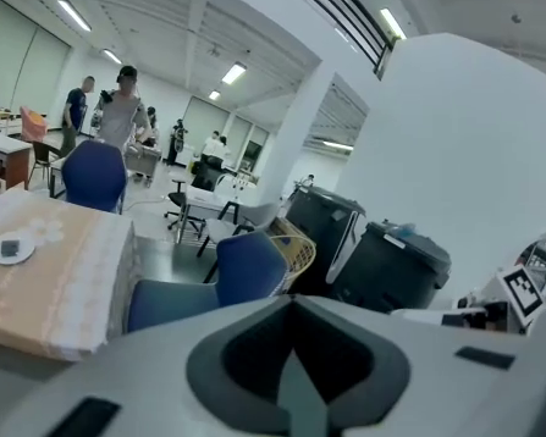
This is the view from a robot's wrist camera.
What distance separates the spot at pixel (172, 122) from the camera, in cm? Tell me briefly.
The range from the camera to the spot at pixel (172, 122) is 473.2 centimeters.
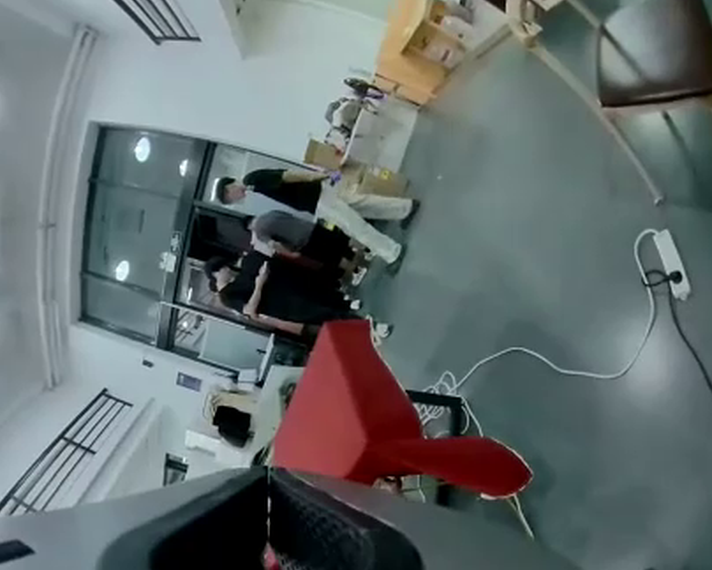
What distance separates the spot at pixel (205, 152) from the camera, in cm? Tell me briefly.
The range from the camera to the spot at pixel (205, 152) is 329.2 centimeters.
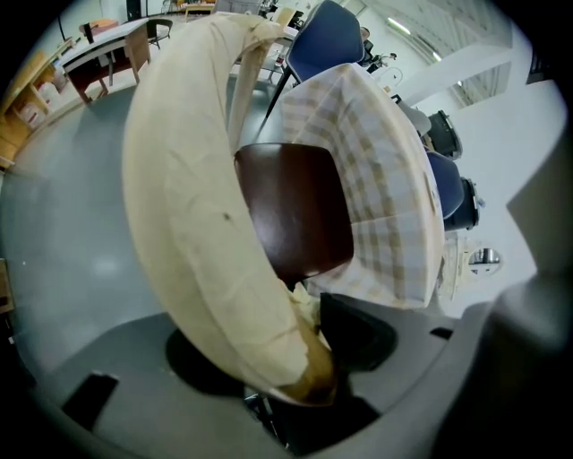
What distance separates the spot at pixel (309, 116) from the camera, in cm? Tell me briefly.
The range from the camera to the spot at pixel (309, 116) is 32.8 centimeters.
